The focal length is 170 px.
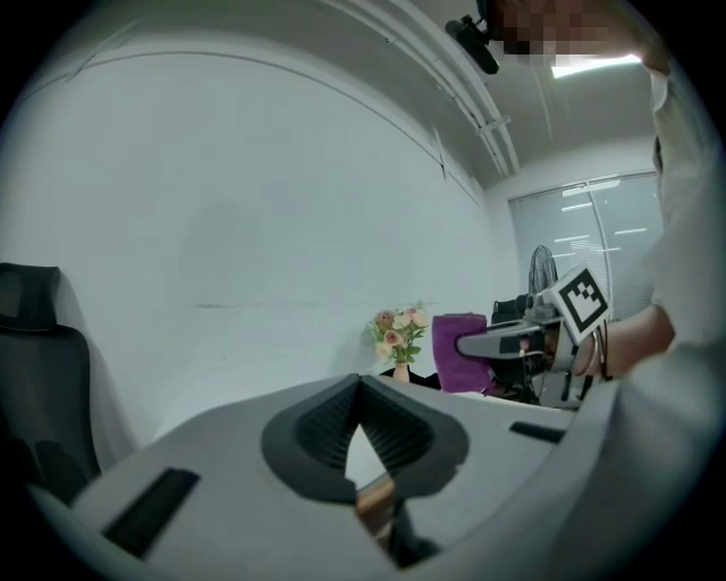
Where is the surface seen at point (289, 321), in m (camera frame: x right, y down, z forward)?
(-0.205, 0.087, 0.450)

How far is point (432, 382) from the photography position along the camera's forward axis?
1.840 feet

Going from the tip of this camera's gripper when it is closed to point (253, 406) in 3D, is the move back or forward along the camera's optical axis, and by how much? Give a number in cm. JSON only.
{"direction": "back", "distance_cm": 5.1}

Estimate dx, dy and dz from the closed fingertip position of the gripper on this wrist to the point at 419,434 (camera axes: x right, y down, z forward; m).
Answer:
(0.015, 0.006, -0.053)

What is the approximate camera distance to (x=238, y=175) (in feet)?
1.20

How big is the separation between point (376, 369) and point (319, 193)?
67.0cm

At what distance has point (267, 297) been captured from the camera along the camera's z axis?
1.370 ft

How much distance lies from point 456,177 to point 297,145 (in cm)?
149.4

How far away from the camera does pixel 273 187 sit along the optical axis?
429 millimetres

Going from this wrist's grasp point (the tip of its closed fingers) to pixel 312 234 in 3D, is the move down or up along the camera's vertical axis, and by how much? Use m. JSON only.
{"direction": "up", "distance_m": 0.227}

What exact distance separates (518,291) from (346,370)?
2.43 metres

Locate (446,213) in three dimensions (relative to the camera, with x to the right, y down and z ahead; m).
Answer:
(0.577, -0.537, 1.068)

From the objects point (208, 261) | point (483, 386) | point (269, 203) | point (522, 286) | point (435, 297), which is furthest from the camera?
point (522, 286)

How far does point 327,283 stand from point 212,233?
34.8cm

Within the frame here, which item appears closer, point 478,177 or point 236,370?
point 236,370

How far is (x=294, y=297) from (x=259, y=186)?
13.45 inches

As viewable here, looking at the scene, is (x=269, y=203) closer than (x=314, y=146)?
Yes

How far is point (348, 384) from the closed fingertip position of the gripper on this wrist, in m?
0.02

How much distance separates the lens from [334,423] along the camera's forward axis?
2.94 inches

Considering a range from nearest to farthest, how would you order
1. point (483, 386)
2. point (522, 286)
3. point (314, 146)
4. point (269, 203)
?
point (483, 386) < point (269, 203) < point (314, 146) < point (522, 286)

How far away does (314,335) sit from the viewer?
1.616 feet

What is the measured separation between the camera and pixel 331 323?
1.732 ft

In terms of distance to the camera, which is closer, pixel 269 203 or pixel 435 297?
pixel 269 203

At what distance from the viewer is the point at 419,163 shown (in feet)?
3.02

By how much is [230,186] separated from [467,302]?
1.50 m

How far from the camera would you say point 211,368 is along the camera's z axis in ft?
1.05

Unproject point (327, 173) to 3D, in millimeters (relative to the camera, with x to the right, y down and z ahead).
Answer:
(-130, -422, 536)
